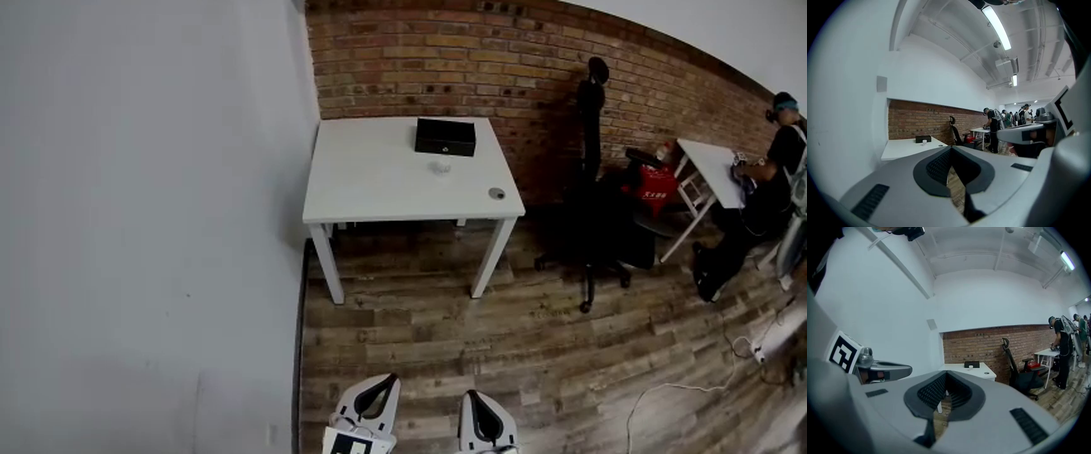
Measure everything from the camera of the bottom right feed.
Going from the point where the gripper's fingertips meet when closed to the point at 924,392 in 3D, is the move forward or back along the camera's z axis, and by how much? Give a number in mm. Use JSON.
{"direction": "back", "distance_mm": 46}

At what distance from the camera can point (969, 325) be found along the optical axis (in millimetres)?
1184

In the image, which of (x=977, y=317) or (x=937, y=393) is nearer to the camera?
(x=937, y=393)

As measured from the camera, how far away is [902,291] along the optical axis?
2.083 ft

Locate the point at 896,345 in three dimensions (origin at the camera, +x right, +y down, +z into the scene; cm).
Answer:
(-52.5, 6.0, 57.6)

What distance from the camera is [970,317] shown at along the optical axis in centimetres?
119.0

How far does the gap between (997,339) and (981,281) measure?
4.447ft

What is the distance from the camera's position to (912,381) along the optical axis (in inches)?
2.62

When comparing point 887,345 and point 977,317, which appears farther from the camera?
point 977,317

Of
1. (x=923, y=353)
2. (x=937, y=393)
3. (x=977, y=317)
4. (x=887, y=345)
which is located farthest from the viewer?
(x=977, y=317)

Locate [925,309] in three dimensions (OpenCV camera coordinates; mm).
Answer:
(-432, -560, 1151)

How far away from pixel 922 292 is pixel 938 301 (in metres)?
0.418

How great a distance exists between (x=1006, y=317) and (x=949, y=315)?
1142 mm

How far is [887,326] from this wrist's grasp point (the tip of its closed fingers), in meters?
0.703

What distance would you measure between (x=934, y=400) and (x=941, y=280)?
212.3 cm

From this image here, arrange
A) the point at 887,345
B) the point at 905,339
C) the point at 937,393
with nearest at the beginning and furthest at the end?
the point at 937,393
the point at 887,345
the point at 905,339

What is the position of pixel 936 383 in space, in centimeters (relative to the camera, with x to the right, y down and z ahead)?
(-1.7, 5.9, 7.8)

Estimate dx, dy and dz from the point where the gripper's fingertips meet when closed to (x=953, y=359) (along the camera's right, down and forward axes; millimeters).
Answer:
(114, 355, 1241)

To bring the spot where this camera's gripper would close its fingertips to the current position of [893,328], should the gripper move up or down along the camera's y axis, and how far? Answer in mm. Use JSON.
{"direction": "up", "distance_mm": 163}

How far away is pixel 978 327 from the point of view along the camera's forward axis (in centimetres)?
114.6

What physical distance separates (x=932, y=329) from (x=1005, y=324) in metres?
1.411

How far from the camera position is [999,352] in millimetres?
1138

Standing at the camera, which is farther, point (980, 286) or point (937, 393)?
point (980, 286)

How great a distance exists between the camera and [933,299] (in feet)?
4.056

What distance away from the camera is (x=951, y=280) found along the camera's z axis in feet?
4.441

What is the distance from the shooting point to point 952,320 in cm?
126.5

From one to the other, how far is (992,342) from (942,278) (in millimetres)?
1979
